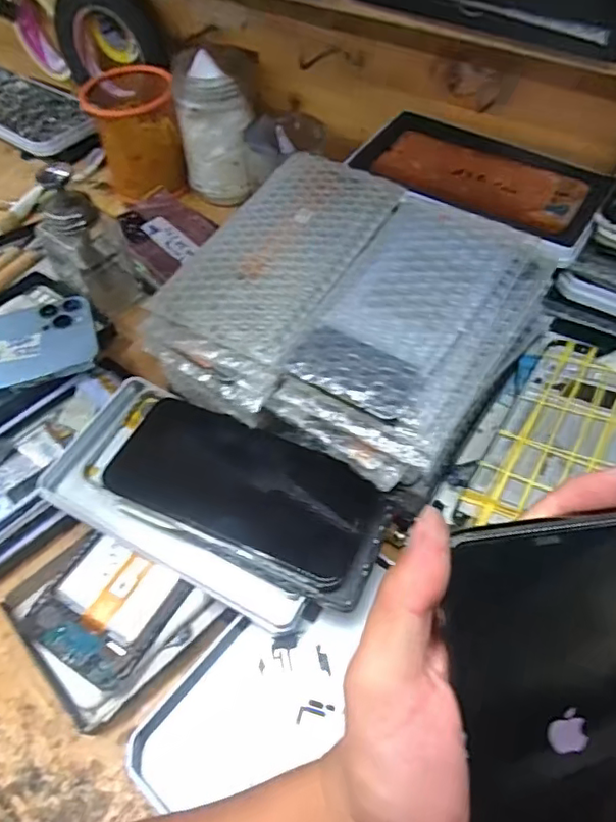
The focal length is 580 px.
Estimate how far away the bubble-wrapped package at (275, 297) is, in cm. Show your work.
Edge pixels: (334, 161), (180, 393)
True size ≈ 17.5 cm
Apparent size = √((334 - 180)² + (393 - 161)²) = 278 px
Depth = focal length × true size / apparent size = 580 × 17.5 / 278 = 36.5 cm
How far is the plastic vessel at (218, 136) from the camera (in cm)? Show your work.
Edge pixels: (203, 47), (231, 206)
True size ≈ 15.5 cm
Apparent size = √((231 - 203)² + (206 - 47)²) = 161 px
Depth = focal length × true size / apparent size = 580 × 15.5 / 161 = 55.8 cm
